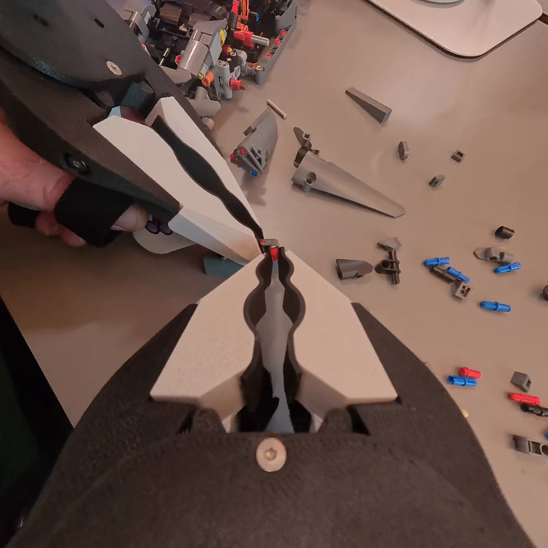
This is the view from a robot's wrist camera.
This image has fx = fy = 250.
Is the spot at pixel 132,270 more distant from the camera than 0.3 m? No.
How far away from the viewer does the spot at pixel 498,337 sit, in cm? Around 16.2 cm.
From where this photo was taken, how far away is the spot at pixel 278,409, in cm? Around 14.1 cm.
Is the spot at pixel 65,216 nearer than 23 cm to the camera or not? Yes.
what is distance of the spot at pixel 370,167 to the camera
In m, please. Around 0.209 m.
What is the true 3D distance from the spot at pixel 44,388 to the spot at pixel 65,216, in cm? Around 10.3 cm.
